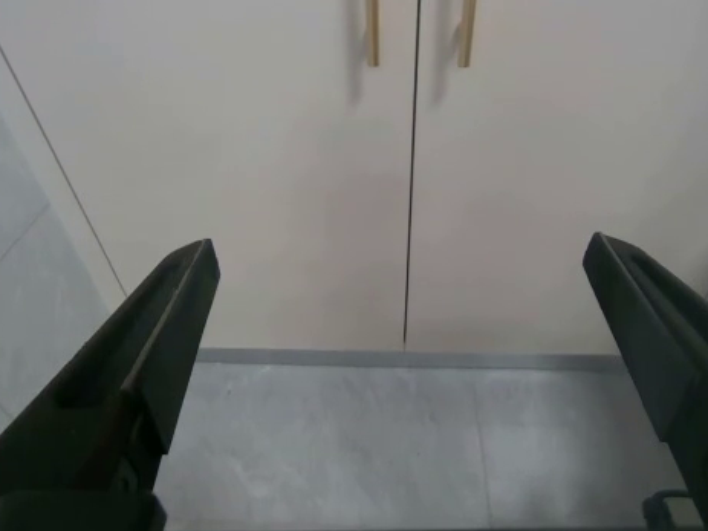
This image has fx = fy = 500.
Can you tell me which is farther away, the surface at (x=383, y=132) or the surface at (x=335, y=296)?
the surface at (x=335, y=296)
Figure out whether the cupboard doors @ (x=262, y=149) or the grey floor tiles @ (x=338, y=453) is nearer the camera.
the cupboard doors
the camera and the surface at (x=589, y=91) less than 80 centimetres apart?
yes
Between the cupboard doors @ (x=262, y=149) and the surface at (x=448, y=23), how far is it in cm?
about 23.4 centimetres
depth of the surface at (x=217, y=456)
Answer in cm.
about 81.6 centimetres
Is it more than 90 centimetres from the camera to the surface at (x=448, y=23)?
no
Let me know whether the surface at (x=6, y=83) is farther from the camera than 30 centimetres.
yes
